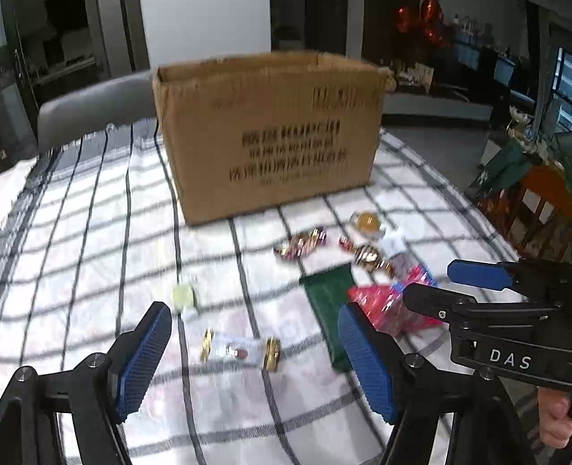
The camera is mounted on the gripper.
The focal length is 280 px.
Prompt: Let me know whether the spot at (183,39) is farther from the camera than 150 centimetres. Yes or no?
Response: no

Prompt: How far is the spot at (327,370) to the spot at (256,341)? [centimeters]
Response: around 5.9 centimetres

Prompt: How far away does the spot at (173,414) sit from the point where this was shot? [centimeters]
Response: around 15.5 centimetres

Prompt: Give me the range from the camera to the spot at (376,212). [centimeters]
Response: around 32.0 centimetres

